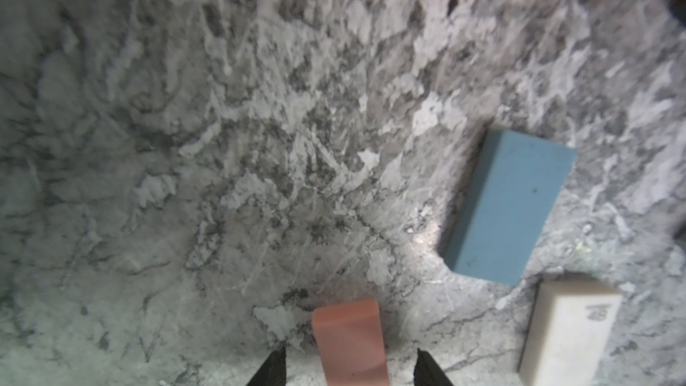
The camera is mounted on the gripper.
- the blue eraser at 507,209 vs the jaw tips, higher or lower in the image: Higher
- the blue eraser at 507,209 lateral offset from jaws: Right 5.0 centimetres
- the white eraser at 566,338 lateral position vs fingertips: Right 8.2 centimetres
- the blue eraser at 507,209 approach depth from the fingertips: 0.9 centimetres
